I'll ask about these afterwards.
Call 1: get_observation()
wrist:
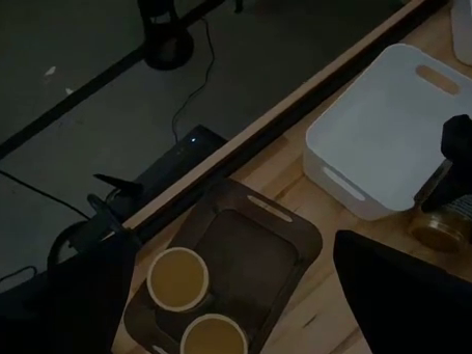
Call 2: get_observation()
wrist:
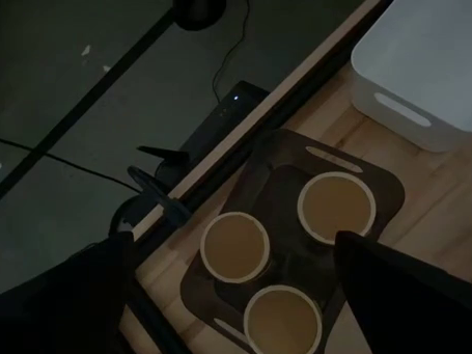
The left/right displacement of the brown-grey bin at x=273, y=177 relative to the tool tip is 0.065 meters right.
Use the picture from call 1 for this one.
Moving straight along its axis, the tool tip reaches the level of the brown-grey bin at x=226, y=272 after 0.263 meters.
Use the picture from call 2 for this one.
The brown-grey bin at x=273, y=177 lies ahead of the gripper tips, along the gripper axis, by 0.276 meters.
